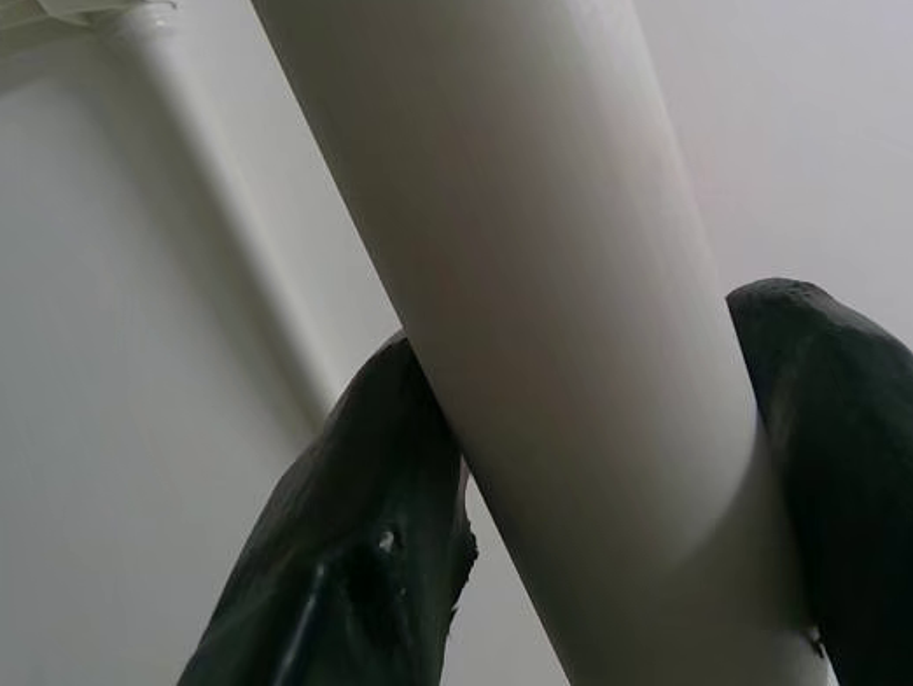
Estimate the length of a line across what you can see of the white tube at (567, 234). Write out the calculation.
Actual span ≈ 3.0 cm
Edge pixels: (399, 312), (685, 180)
Span in pixels = √((685 − 399)² + (312 − 180)²) = 315 px
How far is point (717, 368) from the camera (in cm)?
6.8
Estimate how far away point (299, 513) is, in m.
0.060
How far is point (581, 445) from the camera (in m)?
0.066
